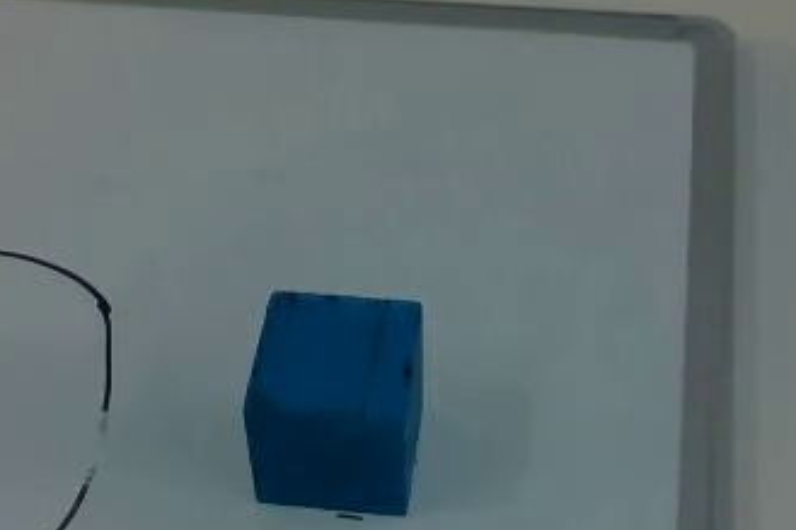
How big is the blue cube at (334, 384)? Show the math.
Actual size ~ 6.7 cm
Edge pixels: (326, 508), (341, 296)
Size in pixels = sqrt((341 - 326)**2 + (508 - 296)**2) = 213 px
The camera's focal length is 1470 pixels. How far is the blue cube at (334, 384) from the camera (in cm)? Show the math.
Depth = focal length * actual size / size in pixels = 1470 * 6.7 / 213 = 46.2 cm
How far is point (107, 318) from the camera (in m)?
0.534
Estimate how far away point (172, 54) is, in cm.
63.6
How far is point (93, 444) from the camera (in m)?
0.495
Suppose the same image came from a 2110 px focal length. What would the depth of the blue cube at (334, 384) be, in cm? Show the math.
Depth = focal length * actual size / size in pixels = 2110 * 6.7 / 213 = 66.4 cm
